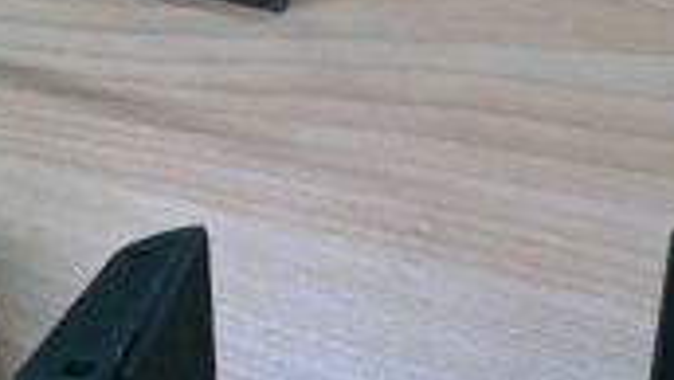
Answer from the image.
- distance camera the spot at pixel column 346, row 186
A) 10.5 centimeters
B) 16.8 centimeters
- B
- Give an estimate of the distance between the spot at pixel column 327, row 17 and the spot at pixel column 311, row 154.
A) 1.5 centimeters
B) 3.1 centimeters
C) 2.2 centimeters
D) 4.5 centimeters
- D
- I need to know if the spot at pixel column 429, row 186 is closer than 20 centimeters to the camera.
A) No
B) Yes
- B
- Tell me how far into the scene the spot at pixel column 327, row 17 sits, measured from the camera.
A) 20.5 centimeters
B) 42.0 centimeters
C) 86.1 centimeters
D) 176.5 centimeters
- A
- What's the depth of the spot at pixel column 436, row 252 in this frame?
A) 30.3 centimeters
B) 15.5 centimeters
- B
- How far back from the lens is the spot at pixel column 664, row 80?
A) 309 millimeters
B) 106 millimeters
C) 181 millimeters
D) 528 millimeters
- C
